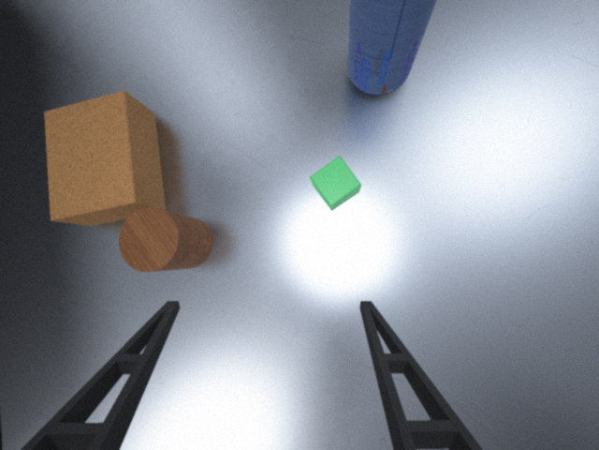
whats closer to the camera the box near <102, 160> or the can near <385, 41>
The can
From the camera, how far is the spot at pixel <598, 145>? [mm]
223 millimeters
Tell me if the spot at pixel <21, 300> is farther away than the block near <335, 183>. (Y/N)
Y
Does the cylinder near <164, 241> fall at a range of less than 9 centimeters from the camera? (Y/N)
N
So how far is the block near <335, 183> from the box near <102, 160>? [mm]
188 millimeters
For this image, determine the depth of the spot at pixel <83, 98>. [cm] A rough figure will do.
29 centimeters
